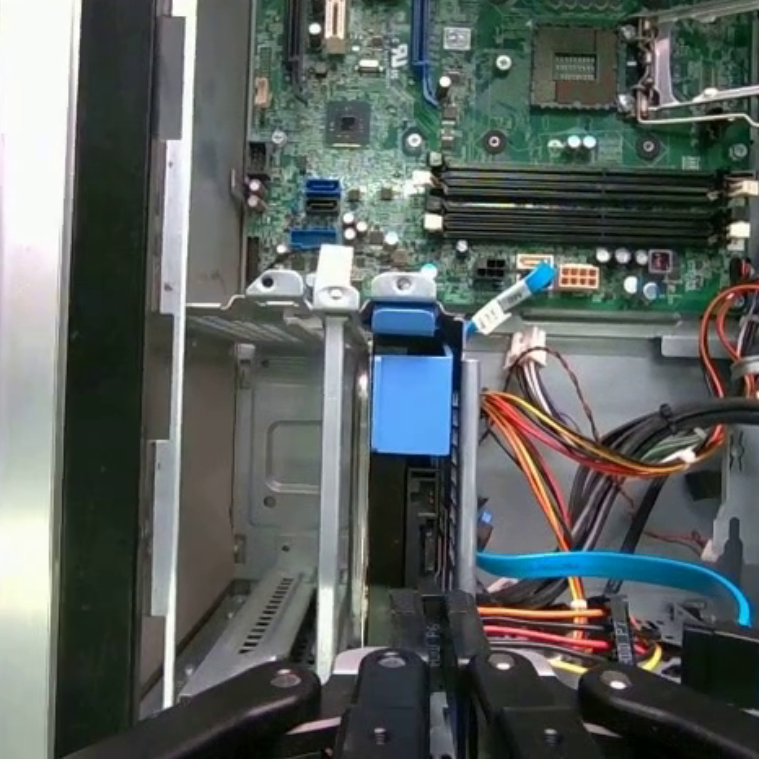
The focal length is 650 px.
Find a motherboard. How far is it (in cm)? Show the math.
Position in the image: (443, 127)
Endpoints: (248, 145), (750, 145)
Apparent size = 750 - 248 = 502 px
Physical size ~ 24.4 cm
Depth = focal length * physical size / apparent size = 650 * 24.4 / 502 = 31.6 cm
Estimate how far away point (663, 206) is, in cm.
30.8
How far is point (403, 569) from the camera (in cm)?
17.6
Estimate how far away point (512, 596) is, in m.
0.256
